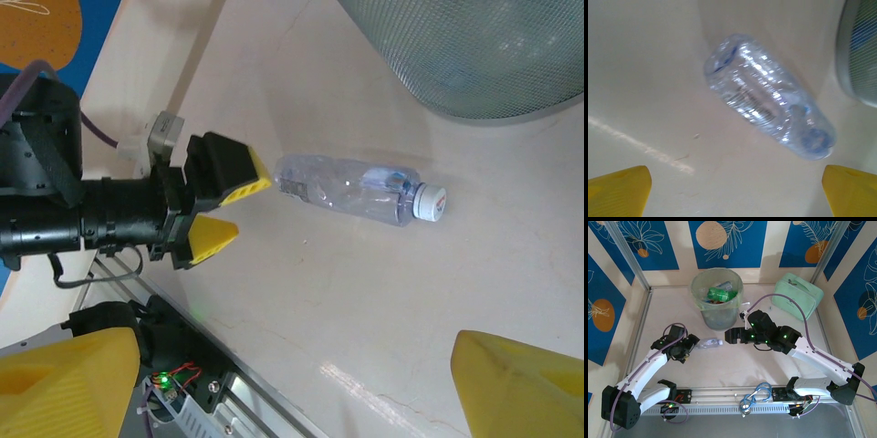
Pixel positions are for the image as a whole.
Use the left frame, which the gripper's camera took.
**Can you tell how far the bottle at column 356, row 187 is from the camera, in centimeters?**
The bottle at column 356, row 187 has a depth from the camera of 34.9 centimeters.

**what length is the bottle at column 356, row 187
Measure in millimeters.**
Lengthwise, the bottle at column 356, row 187 comes in at around 182 millimeters.

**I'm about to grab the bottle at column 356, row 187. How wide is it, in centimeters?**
The width across the bottle at column 356, row 187 works out to 5.3 centimeters.

